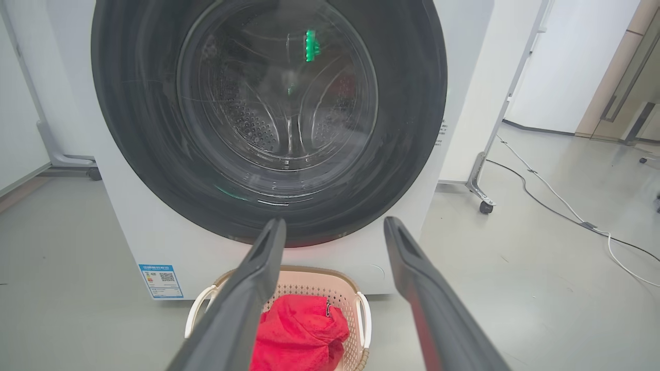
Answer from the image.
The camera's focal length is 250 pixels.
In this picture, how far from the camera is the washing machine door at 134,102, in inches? 11.2 in
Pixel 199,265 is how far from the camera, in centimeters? 45.1 cm
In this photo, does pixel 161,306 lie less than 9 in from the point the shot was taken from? no
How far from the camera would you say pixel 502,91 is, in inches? 34.0 in
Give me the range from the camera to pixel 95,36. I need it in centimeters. 24.1 cm
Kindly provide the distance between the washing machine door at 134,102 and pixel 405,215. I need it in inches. 16.2 in
